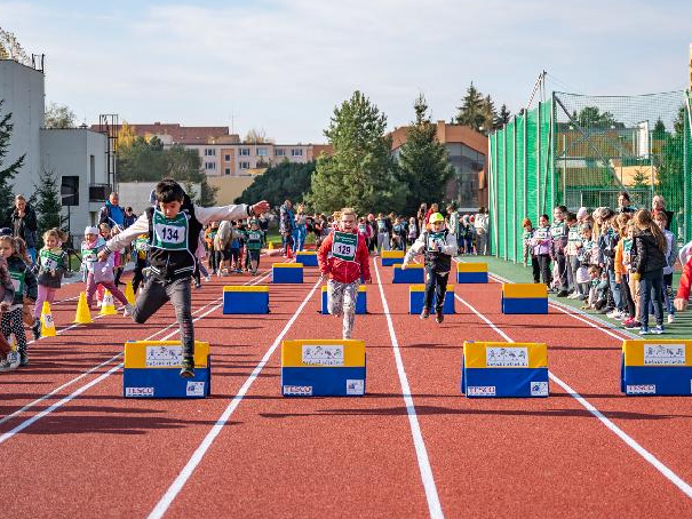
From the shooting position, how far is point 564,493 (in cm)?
776

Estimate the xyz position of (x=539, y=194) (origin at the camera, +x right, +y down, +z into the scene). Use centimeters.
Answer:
(630, -211, 3699)

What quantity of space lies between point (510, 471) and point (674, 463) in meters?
1.31

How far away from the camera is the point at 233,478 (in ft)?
27.2

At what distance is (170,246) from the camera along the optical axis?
11.6m

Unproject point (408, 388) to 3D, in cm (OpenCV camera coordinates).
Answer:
(69, 142, 1255)

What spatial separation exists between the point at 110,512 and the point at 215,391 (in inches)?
202

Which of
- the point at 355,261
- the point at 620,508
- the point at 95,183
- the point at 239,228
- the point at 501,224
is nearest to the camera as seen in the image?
the point at 620,508

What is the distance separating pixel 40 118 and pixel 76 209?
6.78m

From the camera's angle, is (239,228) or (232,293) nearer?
(232,293)

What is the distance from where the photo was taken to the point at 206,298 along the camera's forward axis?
87.8ft

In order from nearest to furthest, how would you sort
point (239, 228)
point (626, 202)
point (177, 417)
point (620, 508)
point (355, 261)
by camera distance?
point (620, 508) → point (177, 417) → point (355, 261) → point (626, 202) → point (239, 228)

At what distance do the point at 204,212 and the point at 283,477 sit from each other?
462 centimetres

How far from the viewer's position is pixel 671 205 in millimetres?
32283

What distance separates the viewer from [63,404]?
11.7 metres

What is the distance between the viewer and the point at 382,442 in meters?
9.52

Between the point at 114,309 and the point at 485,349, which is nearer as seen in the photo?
the point at 485,349

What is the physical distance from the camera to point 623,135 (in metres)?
33.0

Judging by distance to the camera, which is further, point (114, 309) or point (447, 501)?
point (114, 309)

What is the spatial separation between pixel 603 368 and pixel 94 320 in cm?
1042

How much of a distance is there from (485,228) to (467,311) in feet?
104

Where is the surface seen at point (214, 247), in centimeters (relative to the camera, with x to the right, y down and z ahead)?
(-407, -37, 3554)

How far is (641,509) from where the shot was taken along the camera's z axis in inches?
288
